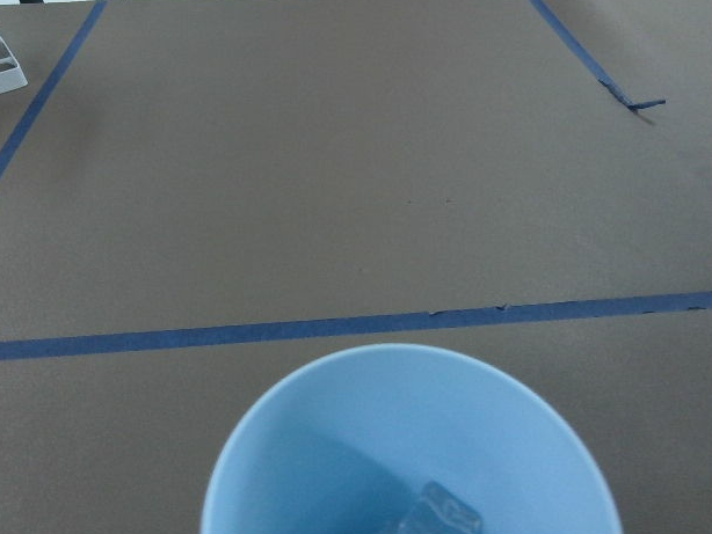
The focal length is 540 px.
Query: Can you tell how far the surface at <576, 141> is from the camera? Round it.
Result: roughly 0.34 m
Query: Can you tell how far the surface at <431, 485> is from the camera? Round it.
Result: roughly 0.16 m
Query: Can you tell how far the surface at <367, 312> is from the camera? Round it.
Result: roughly 0.24 m
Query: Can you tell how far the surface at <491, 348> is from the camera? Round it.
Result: roughly 0.23 m
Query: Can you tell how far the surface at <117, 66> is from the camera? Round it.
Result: roughly 0.41 m
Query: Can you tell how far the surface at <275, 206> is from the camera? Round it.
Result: roughly 0.29 m
